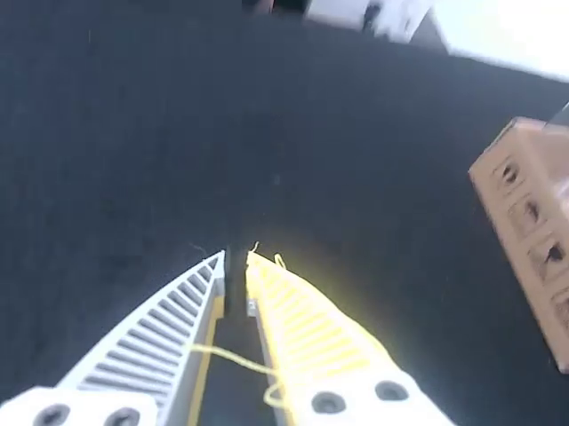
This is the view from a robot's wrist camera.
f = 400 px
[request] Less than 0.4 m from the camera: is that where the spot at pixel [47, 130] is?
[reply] Yep.
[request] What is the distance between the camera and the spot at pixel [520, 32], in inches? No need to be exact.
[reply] 37 in.
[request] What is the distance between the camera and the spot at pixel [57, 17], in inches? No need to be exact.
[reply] 12 in.
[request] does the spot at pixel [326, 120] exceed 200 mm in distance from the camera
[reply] Yep.
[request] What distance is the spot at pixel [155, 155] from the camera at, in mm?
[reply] 253 mm.
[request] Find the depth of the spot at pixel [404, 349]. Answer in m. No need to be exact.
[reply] 0.22 m.
